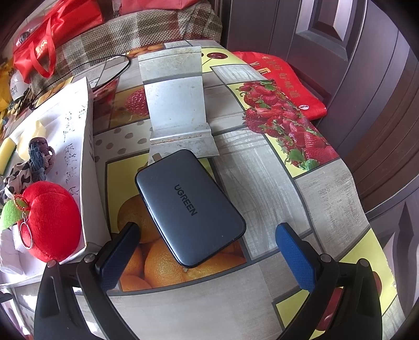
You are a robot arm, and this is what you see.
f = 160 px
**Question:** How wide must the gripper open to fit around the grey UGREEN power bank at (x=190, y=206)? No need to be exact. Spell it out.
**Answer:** Forty millimetres

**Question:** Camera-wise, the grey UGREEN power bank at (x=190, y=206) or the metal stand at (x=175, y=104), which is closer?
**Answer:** The grey UGREEN power bank

